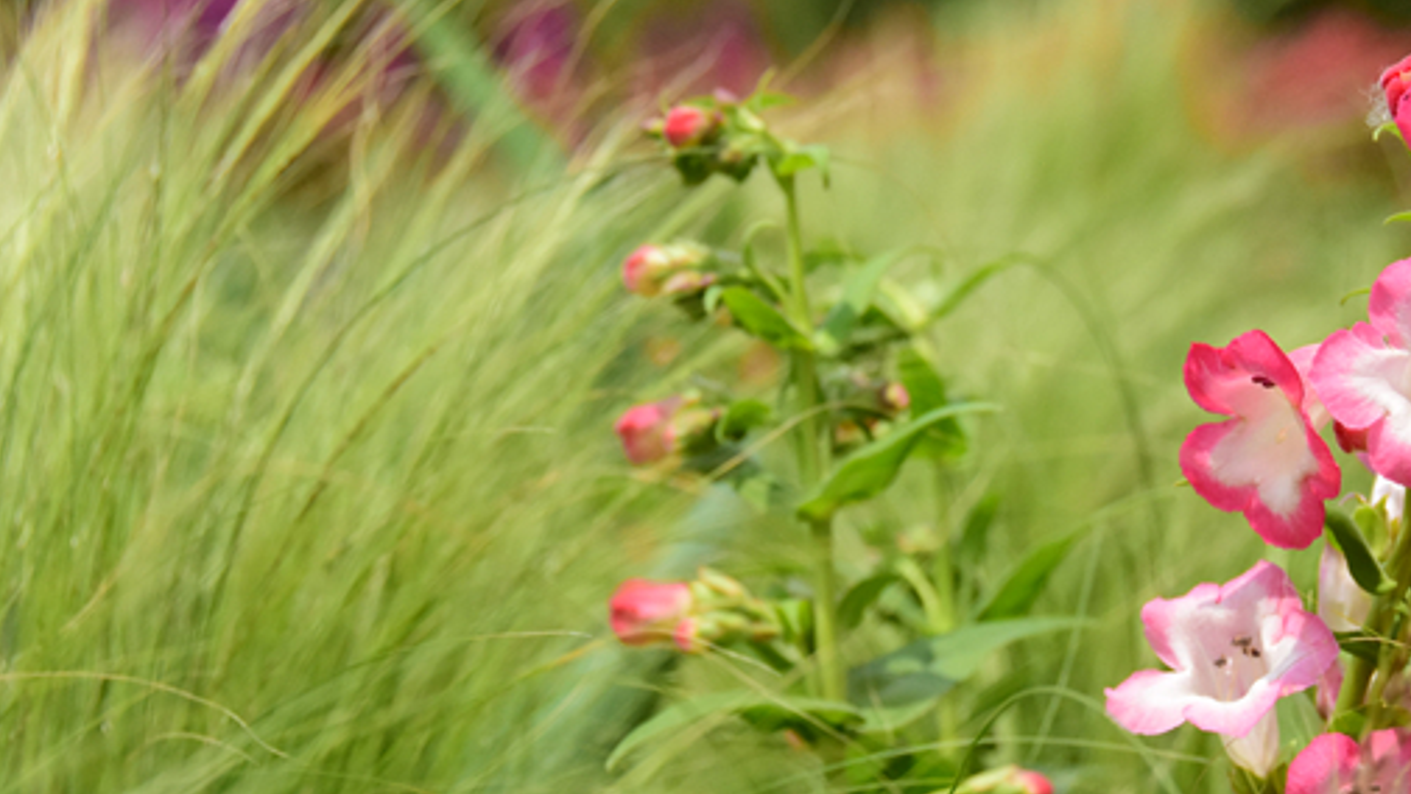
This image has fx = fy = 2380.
Point (x=1197, y=641) has a depth from the camera of 40.5 centimeters.
Going straight from the green stem at pixel (x=814, y=462) to the narrow leaf at pixel (x=878, y=462) covers 3.2 centimeters.
The distance from the camera to the narrow leaf at pixel (x=878, y=462) is 47.9 centimeters.
